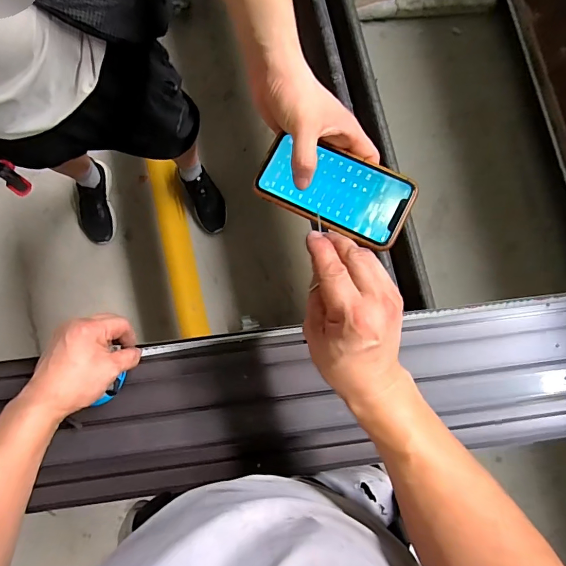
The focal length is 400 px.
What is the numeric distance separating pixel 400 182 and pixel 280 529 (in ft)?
1.088

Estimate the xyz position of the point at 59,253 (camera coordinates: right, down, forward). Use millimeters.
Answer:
(-790, -103, 1409)

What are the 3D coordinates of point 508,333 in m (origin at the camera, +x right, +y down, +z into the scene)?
(0.326, 0.073, 0.576)

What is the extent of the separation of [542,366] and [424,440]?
350 mm

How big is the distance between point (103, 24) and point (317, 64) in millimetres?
333

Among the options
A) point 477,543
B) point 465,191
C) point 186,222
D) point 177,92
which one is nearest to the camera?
point 477,543

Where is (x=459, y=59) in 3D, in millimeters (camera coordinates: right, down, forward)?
(729, -923, 1651)

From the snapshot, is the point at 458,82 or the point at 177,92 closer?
the point at 177,92

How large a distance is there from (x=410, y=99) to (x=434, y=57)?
0.195 meters

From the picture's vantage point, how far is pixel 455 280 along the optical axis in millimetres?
1409

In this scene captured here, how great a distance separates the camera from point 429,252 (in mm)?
1470

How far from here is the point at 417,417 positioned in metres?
0.342

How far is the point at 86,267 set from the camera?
1.415m

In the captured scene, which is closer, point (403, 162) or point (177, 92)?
point (177, 92)

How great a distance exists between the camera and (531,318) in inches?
22.40

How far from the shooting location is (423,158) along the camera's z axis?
1668mm

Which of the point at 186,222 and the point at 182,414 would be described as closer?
the point at 182,414

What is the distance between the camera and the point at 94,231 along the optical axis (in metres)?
1.384

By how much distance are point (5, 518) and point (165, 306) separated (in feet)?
3.587

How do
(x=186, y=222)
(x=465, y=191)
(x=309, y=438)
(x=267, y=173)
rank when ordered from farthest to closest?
(x=465, y=191) → (x=186, y=222) → (x=309, y=438) → (x=267, y=173)

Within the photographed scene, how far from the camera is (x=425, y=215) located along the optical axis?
153.0 centimetres

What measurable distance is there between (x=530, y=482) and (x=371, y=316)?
1.446 meters

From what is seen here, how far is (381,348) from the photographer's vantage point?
12.80 inches
